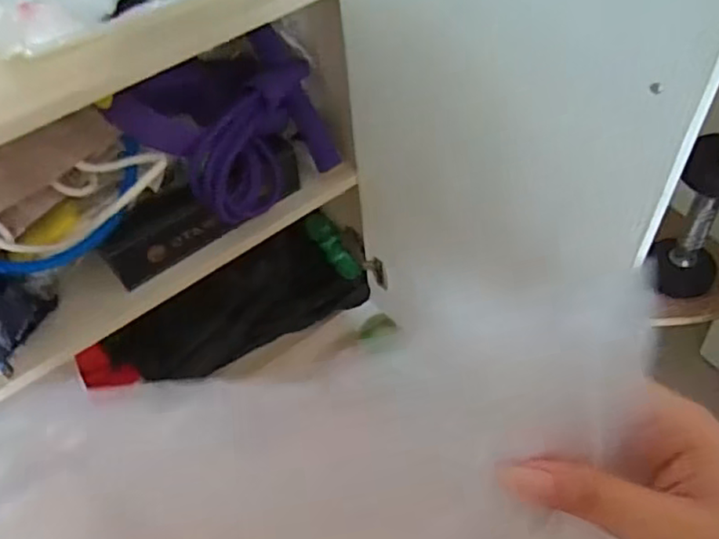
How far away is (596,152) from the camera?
0.49 meters

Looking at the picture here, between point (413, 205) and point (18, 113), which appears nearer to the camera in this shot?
point (18, 113)

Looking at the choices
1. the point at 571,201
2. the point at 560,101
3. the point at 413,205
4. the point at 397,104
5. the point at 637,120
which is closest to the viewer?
the point at 637,120

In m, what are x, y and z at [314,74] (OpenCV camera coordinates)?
(-0.055, -0.236, 0.751)

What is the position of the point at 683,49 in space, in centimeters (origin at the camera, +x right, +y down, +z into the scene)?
(20.1, -13.6, 38.6)

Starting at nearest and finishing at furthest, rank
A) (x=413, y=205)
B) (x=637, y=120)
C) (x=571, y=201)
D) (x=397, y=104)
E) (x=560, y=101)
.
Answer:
(x=637, y=120) → (x=560, y=101) → (x=571, y=201) → (x=397, y=104) → (x=413, y=205)

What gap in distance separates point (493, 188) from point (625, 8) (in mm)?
236

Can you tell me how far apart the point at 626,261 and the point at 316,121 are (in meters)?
0.41

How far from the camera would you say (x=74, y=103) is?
526 millimetres

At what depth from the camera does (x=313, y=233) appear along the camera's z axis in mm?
973

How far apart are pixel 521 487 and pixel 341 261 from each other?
2.422 feet

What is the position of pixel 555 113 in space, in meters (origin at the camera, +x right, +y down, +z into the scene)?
(0.158, -0.126, 0.503)

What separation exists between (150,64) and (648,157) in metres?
0.42

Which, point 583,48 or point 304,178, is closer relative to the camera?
point 583,48

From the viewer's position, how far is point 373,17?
594 mm

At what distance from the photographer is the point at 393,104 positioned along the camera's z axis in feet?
2.16

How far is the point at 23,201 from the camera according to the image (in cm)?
61.6

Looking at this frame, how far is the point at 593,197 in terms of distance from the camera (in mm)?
517

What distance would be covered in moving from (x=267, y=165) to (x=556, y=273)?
0.35 m

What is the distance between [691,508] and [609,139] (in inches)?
12.07

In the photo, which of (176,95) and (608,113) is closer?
(608,113)

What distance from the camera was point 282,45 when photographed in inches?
28.82

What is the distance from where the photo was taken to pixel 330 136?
2.561 ft
